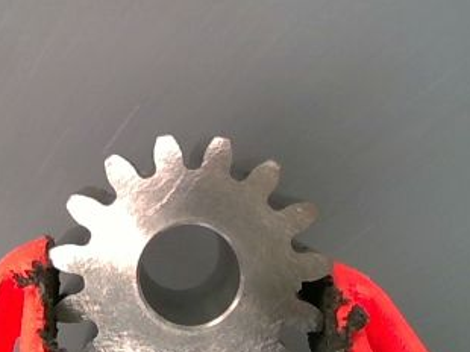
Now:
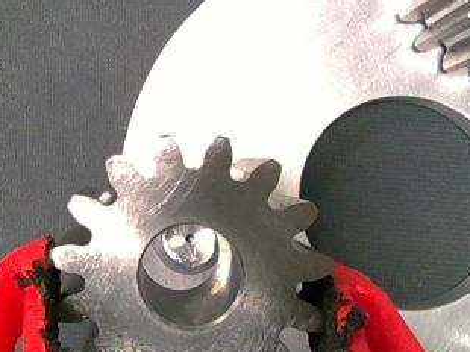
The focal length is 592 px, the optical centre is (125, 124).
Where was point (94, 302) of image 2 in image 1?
moved
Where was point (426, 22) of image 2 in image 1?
out of view
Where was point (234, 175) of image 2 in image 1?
moved
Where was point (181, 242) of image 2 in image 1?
moved
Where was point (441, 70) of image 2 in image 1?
out of view
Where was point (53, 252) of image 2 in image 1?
on the gripper
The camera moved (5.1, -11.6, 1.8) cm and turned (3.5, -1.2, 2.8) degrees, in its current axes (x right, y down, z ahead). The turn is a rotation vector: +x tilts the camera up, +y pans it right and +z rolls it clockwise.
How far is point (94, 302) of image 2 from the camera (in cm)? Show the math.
Same point in image 1: it moved, so can't triangulate
Depth by eye ≈ 8.5 cm
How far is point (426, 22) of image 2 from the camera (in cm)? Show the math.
Same point in image 1: out of view, so can't triangulate
Depth by eye ≈ 14.1 cm
